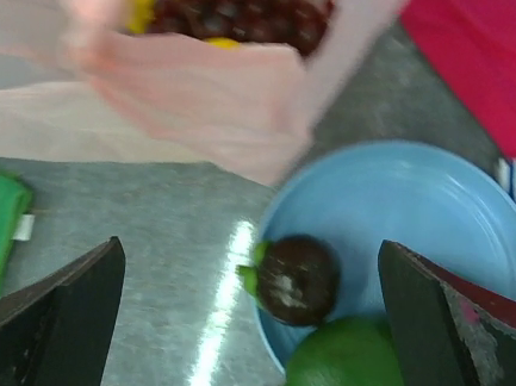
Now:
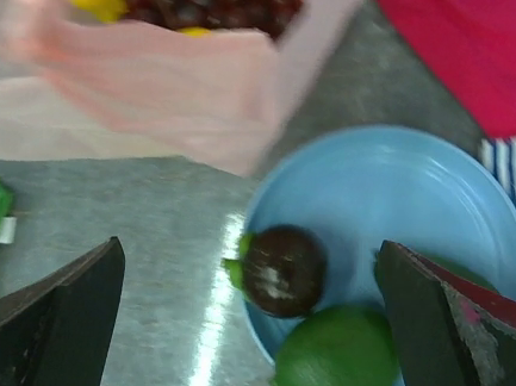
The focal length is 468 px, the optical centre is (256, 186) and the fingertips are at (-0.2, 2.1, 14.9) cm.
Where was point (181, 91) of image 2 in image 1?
[214, 101]
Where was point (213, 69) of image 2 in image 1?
[244, 82]
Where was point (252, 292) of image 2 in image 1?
[265, 299]
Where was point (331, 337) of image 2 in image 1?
[343, 348]
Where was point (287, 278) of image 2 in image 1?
[302, 287]
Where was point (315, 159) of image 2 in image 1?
[333, 171]
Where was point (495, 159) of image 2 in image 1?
[511, 178]
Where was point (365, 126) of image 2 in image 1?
[383, 141]
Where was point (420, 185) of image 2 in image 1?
[436, 201]
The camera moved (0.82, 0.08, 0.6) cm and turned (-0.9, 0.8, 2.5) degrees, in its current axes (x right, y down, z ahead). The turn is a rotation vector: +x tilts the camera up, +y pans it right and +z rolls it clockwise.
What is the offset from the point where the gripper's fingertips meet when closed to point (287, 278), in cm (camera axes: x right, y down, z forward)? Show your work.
In image 1: (302, 287)
Lens distortion: small
With the camera's turn undone = (302, 287) rotated by (0.9, -0.8, -2.5) degrees = (299, 277)
Parallax in x = 299 - 287 = 12 px
Pixels from centre = 299 - 256 = 43 px
Depth = (focal length * move right - pixels from centre * move ahead) / parallax = (468 * 0.82 - 43 * 0.6) / 12 = (383.76 - 25.8) / 12 = 357.96 / 12 = 29.8 cm
Right of the camera = (x - centre x) * depth / focal length = (287 - 256) * 29.8 / 468 = 2.0 cm
Down from the camera = (y - centre y) * depth / focal length = (278 - 186) * 29.8 / 468 = 5.9 cm
Offset = (right, down, depth) - fingertips = (2.0, 5.9, 29.8) - (-0.2, 2.1, 14.9) = (2.2, 3.8, 14.9) cm
Between the fingers? no
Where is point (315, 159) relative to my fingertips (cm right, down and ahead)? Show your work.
In image 1: (333, 171)
Lens distortion: small
With the camera's turn undone = (333, 171) rotated by (0.9, -0.8, -2.5) degrees = (325, 160)
Parallax in x = 325 - 315 = 10 px
Pixels from centre = 325 - 256 = 69 px
Depth = (focal length * move right - pixels from centre * move ahead) / parallax = (468 * 0.82 - 69 * 0.6) / 10 = (383.76 - 41.4) / 10 = 342.36 / 10 = 34.2 cm
Right of the camera = (x - centre x) * depth / focal length = (315 - 256) * 34.2 / 468 = 4.3 cm
Down from the camera = (y - centre y) * depth / focal length = (159 - 186) * 34.2 / 468 = -2.0 cm
Offset = (right, down, depth) - fingertips = (4.3, -2.0, 34.2) - (-0.2, 2.1, 14.9) = (4.5, -4.1, 19.3) cm
Between the fingers? no
